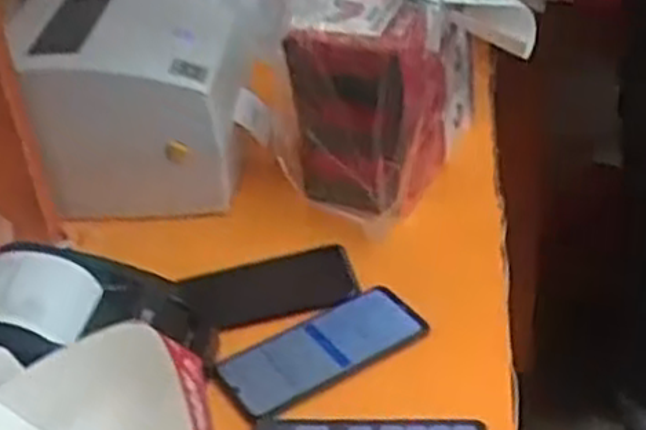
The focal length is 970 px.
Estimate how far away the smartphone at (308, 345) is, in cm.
77.3
